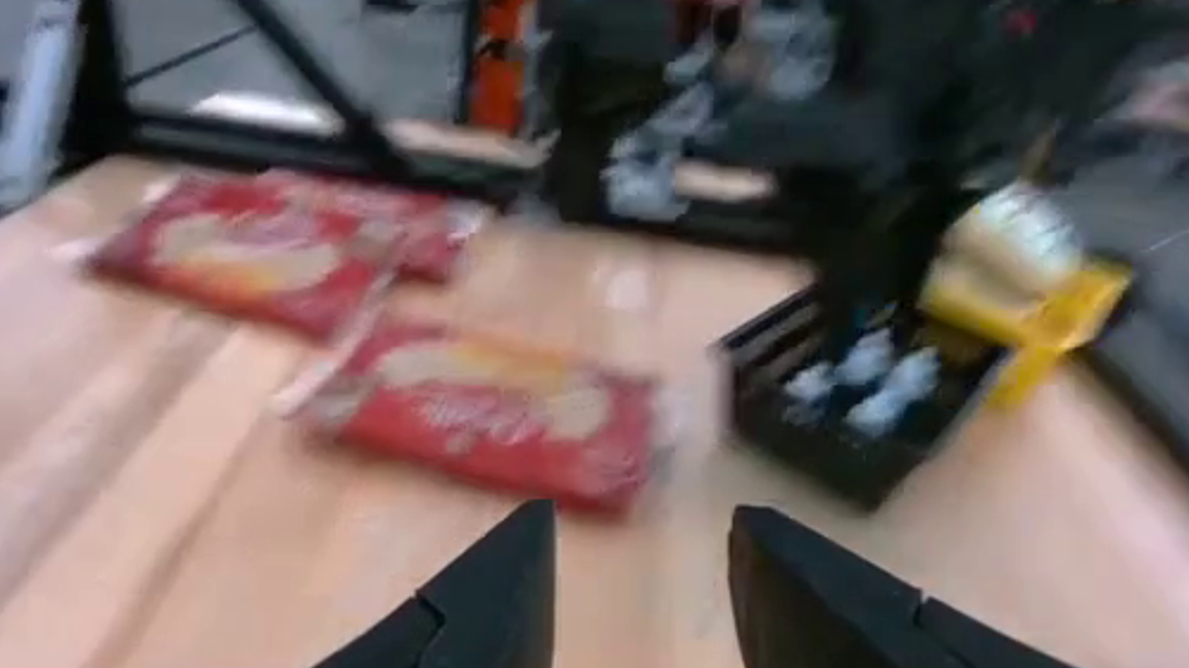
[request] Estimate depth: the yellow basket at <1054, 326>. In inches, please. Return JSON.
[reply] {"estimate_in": 17.9}
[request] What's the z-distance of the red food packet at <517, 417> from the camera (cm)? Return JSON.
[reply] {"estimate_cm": 36.3}
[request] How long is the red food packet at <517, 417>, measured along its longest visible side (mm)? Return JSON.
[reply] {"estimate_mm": 160}
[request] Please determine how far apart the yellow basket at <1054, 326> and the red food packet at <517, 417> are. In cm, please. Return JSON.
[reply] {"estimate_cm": 33.2}
